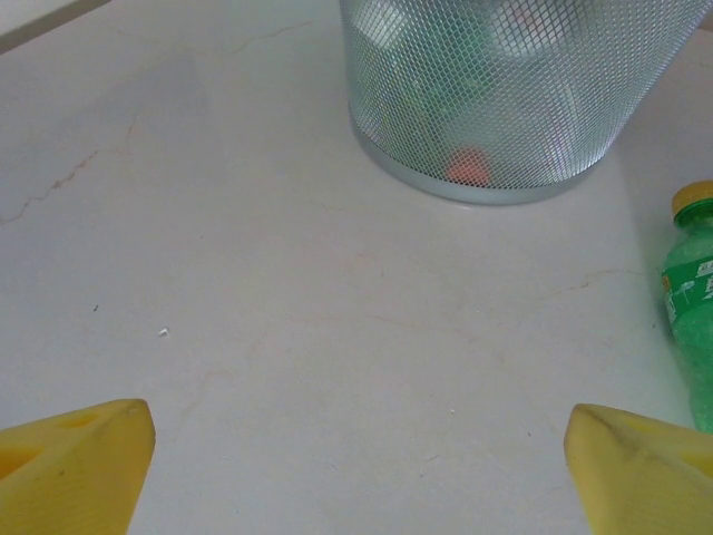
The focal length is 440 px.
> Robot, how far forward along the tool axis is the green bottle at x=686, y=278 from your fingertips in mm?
135 millimeters
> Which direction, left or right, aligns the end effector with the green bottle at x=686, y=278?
Right
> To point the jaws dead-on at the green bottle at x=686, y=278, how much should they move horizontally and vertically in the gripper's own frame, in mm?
Right: 173 millimeters, down: 35 millimeters
